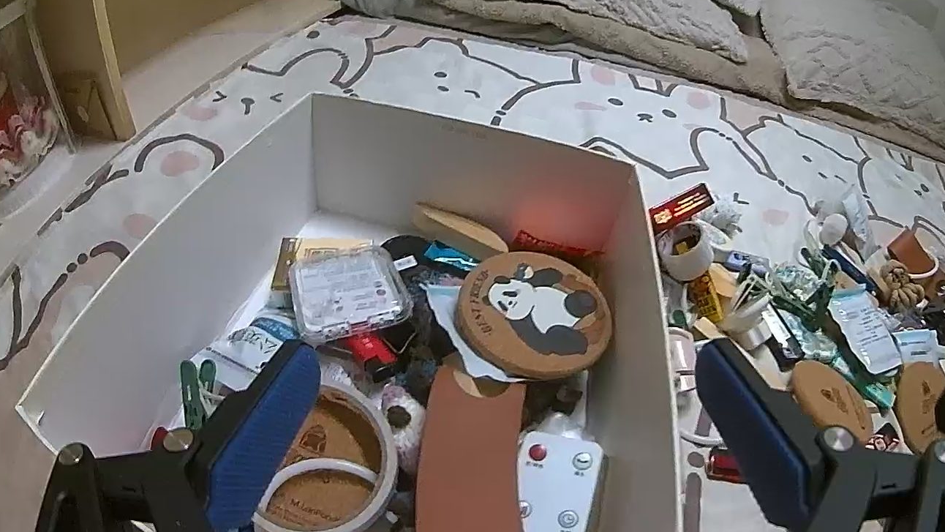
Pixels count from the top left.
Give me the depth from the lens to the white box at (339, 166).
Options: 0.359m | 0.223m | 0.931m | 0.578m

0.359m

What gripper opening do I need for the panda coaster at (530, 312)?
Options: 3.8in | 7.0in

3.8in

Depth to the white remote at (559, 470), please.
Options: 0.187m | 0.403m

0.187m

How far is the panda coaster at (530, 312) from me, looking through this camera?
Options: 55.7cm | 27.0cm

27.0cm

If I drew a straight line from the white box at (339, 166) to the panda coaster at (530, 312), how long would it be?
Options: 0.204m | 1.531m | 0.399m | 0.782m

0.204m

